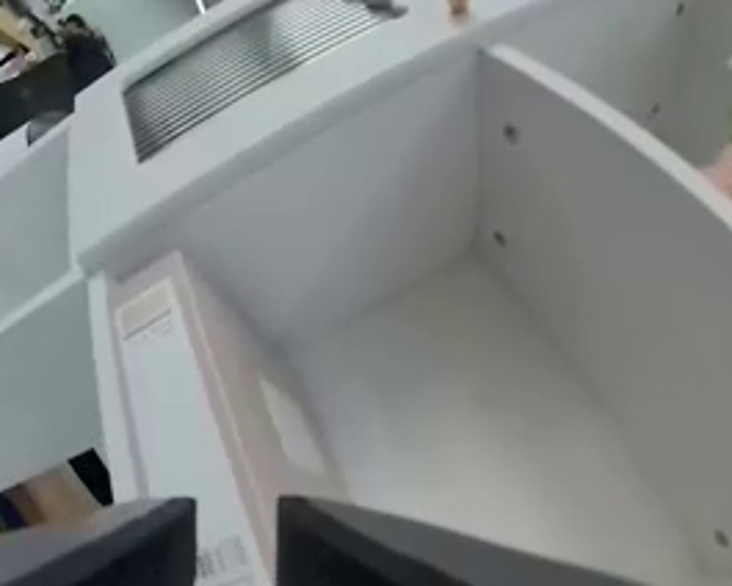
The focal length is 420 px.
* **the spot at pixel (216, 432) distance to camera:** 169 mm.
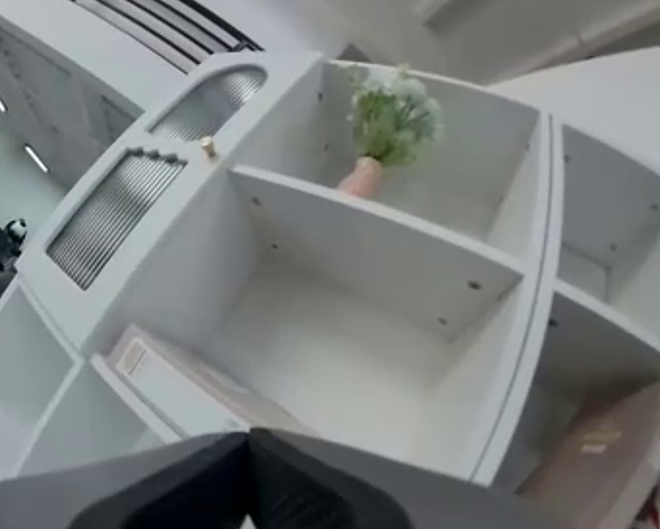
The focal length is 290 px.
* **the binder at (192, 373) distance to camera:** 261 mm.
